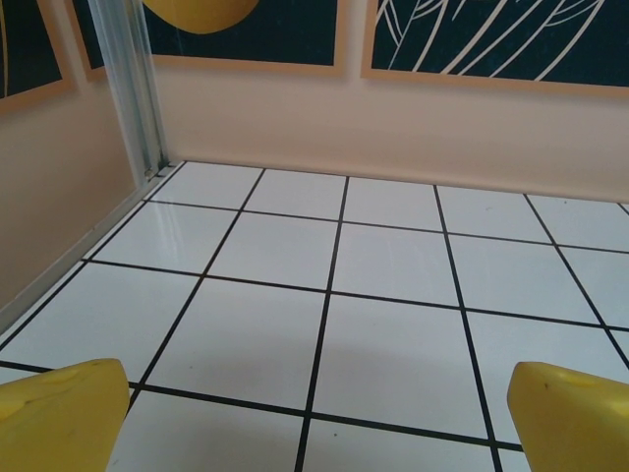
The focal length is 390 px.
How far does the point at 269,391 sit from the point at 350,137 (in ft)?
1.088

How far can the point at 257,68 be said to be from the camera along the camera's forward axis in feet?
1.461

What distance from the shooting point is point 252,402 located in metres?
0.221

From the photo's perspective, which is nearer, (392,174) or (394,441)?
(394,441)

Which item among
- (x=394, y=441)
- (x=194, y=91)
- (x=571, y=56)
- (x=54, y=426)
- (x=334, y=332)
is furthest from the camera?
(x=194, y=91)

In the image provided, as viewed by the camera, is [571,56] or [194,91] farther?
[194,91]

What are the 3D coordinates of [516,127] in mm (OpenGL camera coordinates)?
(230, 125, -435)

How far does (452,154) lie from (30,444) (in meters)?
0.472

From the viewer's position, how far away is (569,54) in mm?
391

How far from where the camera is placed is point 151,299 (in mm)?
287

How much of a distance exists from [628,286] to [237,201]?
0.357m

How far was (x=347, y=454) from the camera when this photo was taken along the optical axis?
198 millimetres

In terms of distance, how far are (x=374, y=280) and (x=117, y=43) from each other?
0.368 m

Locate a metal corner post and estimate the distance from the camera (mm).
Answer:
(133,93), 444 mm

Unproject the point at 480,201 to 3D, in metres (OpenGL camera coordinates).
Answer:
(0.182, 0.040, -0.420)

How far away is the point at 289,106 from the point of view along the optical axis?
1.519 ft

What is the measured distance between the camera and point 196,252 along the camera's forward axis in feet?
1.097

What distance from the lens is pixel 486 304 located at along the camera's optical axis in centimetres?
29.1
